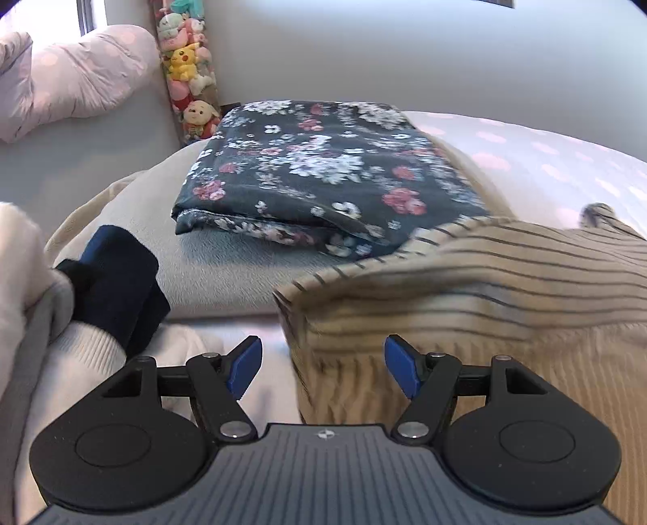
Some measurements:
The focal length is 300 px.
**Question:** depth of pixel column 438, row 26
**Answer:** 100.5 cm

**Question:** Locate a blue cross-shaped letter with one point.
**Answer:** I don't see a blue cross-shaped letter.

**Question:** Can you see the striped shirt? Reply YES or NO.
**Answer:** YES

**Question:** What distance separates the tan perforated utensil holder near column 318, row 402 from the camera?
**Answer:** I can't spot any tan perforated utensil holder.

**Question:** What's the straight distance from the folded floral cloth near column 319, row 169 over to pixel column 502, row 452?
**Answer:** 22.3 cm

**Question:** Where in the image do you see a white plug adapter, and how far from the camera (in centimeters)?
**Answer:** There isn't a white plug adapter in this view.

